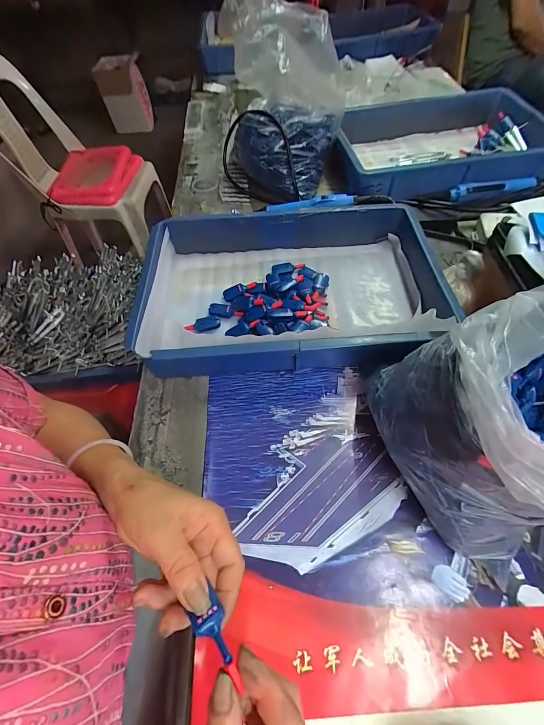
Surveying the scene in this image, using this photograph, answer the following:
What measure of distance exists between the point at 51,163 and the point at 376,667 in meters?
1.805

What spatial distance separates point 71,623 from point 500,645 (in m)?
0.367

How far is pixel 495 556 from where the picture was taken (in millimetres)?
309

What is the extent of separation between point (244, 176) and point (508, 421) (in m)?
0.759

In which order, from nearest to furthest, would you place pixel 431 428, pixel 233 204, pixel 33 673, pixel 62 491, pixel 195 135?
pixel 33 673 < pixel 62 491 < pixel 431 428 < pixel 233 204 < pixel 195 135

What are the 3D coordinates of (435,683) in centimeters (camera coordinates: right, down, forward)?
(14.5, 28.6, 28.1)

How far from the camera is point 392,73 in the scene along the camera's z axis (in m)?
0.855

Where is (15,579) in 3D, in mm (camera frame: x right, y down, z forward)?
(-167, 142, 210)

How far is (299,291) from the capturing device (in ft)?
1.620

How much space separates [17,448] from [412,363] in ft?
1.175

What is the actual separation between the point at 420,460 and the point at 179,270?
473mm

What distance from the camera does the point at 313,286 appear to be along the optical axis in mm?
504

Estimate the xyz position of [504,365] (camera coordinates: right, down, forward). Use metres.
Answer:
(0.169, 0.002, 0.230)

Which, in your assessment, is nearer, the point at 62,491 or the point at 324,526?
the point at 62,491

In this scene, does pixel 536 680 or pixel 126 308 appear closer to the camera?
pixel 536 680

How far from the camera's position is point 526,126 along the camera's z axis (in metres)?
0.640

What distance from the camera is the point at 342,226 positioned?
0.547m

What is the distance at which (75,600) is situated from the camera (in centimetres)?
23.2

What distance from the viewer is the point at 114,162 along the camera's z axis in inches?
50.97

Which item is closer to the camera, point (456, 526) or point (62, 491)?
point (62, 491)

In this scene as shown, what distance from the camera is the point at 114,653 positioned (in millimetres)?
248

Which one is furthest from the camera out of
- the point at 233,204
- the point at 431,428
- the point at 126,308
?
the point at 233,204

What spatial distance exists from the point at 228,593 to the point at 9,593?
14.0cm
